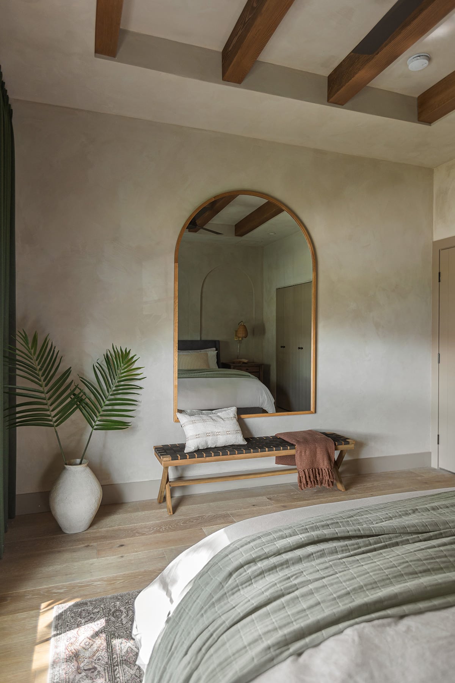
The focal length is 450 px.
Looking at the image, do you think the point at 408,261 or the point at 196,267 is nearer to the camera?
the point at 196,267

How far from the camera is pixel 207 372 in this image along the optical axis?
3.43 m

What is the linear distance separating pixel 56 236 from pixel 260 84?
1664 mm

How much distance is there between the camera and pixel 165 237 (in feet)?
10.9

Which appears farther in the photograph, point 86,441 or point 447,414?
point 447,414

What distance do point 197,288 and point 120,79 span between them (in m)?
1.43

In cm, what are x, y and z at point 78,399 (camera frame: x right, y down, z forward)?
(-95, 37, 286)

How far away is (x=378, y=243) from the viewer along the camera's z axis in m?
3.97

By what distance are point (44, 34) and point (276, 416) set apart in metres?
2.90

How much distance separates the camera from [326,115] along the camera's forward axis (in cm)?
314

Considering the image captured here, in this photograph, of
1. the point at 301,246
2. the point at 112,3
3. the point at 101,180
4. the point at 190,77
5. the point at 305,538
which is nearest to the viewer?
the point at 305,538

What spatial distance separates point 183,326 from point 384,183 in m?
2.24

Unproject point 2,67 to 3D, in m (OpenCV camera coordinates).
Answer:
(-1.31, -1.59, 2.60)

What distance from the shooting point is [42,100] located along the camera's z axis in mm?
2961

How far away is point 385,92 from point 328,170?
752 mm

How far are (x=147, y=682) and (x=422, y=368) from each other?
363 cm

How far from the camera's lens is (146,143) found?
3.24 m

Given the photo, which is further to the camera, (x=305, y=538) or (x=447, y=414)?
(x=447, y=414)

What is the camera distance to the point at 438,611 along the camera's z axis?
1.09m

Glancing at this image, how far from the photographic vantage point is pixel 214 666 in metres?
1.00

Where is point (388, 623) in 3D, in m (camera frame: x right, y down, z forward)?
(0.37, 0.65, 1.04)

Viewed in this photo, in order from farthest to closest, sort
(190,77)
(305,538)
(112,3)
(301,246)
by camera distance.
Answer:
(301,246) > (190,77) > (112,3) > (305,538)

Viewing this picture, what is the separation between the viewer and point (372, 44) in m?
2.54
